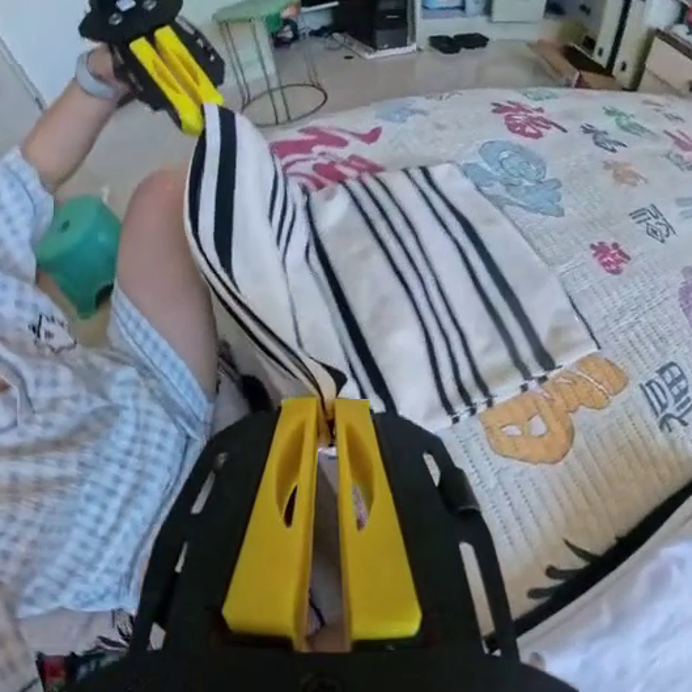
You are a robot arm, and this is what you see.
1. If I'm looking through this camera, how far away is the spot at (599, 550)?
Roughly 225 millimetres from the viewpoint.
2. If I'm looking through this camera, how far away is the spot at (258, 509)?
Roughly 73 millimetres from the viewpoint.
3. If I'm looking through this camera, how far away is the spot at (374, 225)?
Roughly 371 millimetres from the viewpoint.
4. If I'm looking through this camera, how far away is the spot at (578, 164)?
Roughly 425 millimetres from the viewpoint.
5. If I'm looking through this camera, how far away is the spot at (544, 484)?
Roughly 257 millimetres from the viewpoint.
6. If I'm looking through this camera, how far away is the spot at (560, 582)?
Roughly 215 millimetres from the viewpoint.
